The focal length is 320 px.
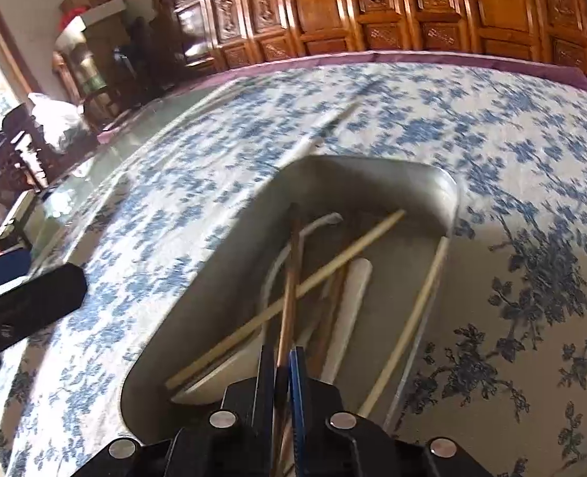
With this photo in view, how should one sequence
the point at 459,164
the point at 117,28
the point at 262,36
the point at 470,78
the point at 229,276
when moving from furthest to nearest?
the point at 117,28
the point at 262,36
the point at 470,78
the point at 459,164
the point at 229,276

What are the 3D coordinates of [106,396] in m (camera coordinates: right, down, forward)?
(-0.140, 0.114, 0.189)

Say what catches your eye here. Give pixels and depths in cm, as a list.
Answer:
- tray (413, 176): 19.4 cm

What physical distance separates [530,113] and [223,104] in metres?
0.521

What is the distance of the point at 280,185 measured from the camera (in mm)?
221

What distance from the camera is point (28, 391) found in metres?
0.209

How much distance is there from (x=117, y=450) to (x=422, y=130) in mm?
365

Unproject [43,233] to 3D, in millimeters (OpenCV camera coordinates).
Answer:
(-462, -26, 468)

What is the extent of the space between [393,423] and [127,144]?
717 millimetres

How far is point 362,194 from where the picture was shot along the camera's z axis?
227 millimetres

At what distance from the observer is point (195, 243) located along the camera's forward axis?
0.283 meters

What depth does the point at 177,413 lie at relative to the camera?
0.148m

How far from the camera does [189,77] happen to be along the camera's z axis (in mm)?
1561

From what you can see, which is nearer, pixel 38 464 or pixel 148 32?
pixel 38 464

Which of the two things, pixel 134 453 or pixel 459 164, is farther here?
pixel 459 164

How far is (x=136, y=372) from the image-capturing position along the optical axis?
13.7 centimetres

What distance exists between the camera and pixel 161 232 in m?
0.317

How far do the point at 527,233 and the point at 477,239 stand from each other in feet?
0.146
